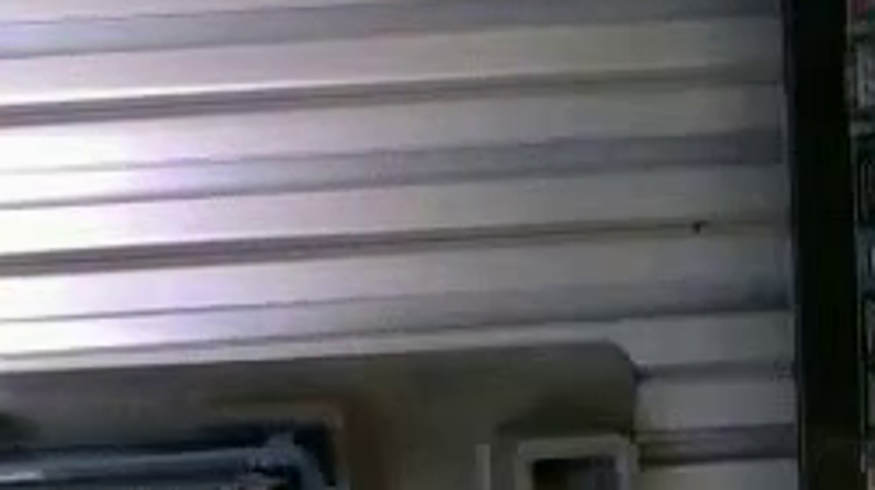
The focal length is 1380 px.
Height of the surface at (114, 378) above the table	0.0cm
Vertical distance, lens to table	36.5cm
